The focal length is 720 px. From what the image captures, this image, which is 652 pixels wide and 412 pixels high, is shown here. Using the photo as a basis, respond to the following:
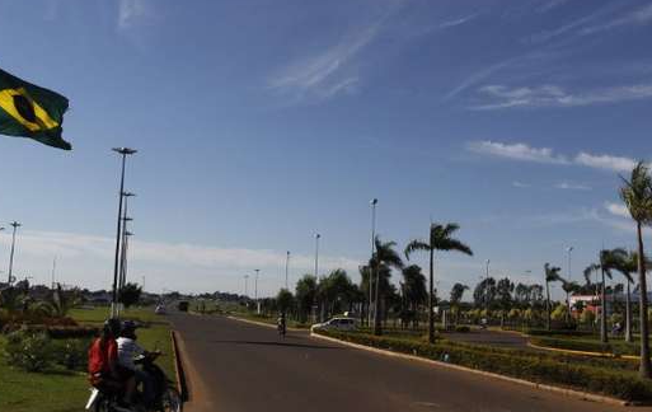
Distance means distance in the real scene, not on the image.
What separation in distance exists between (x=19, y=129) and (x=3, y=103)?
3.52ft

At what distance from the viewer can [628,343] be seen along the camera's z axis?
4373 cm

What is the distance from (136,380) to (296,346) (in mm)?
24739

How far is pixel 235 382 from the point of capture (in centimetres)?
1855

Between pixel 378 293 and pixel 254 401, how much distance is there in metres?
34.8

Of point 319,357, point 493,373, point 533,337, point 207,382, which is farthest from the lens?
point 533,337

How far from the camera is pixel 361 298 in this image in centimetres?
7647

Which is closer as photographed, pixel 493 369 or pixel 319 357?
pixel 493 369

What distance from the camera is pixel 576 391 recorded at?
1812 cm

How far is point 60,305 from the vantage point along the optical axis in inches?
1498

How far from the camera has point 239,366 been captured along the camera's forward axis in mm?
22969

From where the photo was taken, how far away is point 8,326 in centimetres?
2753

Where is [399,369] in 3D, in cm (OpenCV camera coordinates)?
(256, 564, 2496)

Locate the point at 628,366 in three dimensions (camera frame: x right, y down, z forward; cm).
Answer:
(1144, 609, 2680)

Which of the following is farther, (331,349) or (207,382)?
(331,349)

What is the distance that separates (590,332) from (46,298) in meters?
52.1

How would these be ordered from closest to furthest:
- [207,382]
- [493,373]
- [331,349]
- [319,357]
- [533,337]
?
[207,382], [493,373], [319,357], [331,349], [533,337]

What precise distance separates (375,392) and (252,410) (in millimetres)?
4569

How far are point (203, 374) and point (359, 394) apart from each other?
5565mm

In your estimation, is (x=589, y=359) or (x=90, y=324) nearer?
(x=589, y=359)

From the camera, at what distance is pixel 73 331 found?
30080 millimetres

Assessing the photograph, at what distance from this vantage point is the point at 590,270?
58.6 m

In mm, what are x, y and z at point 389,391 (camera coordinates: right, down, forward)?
(1575, 4550, 17814)
